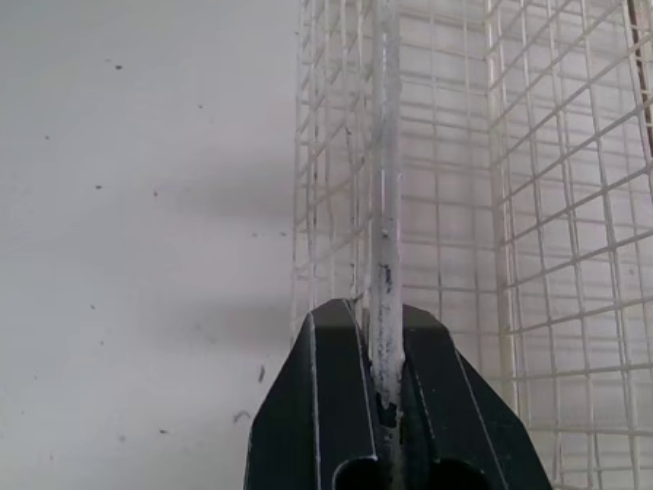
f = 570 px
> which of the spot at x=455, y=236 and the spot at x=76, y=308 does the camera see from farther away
the spot at x=455, y=236
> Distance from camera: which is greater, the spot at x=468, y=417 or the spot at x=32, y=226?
the spot at x=32, y=226
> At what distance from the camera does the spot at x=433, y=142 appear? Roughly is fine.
~0.21 m
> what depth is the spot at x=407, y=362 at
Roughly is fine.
~0.07 m
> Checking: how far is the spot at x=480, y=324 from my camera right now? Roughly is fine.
~0.19 m
